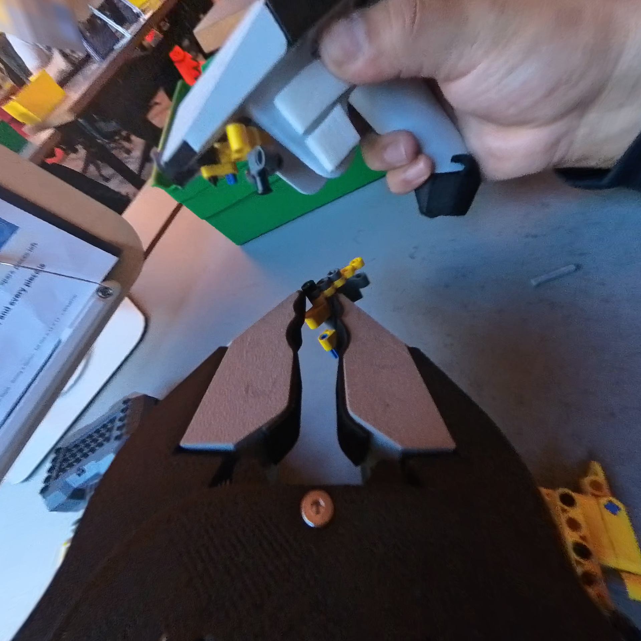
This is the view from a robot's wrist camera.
I want the one farther from the camera, the spot at pixel <299, 442> or the green bin at pixel <277, 215>.
green bin at pixel <277, 215>

Using depth, how far is the green bin at pixel <277, 215> from the tilted instruction board at pixel <52, 294>, in centimetres? Just the number.
21.5

Which one is farther, camera-wise: the grey table at pixel <485, 347> or the spot at pixel <190, 164>?
grey table at pixel <485, 347>

